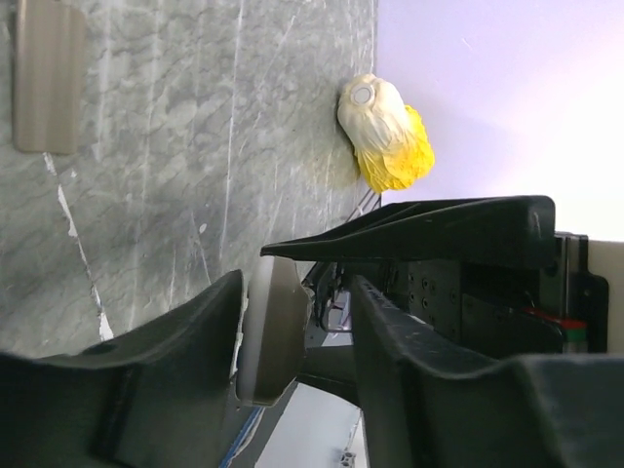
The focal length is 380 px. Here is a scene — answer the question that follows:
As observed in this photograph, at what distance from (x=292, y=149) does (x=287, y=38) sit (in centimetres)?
9.7

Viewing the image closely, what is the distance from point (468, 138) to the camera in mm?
681

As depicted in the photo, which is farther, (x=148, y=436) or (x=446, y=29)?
(x=446, y=29)

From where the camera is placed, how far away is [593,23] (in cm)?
55.3

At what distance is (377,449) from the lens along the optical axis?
0.291 feet

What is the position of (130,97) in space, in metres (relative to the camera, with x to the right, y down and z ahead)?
(-0.088, -0.068, 0.185)

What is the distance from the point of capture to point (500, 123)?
25.65 inches

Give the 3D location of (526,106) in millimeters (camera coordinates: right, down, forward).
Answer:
(357, -215, 627)

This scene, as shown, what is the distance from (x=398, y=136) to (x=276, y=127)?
22.6 cm

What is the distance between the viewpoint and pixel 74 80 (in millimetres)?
151

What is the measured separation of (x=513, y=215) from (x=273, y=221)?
10.10 inches

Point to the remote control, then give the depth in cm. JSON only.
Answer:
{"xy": [274, 331], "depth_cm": 12.5}

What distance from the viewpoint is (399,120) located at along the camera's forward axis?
0.482 m

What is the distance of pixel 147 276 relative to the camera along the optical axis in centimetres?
21.0

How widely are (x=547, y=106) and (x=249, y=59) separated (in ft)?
1.819

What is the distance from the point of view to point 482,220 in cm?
11.9

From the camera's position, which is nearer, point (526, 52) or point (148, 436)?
point (148, 436)

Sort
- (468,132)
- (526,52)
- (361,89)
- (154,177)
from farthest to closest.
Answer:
(468,132) > (526,52) > (361,89) > (154,177)
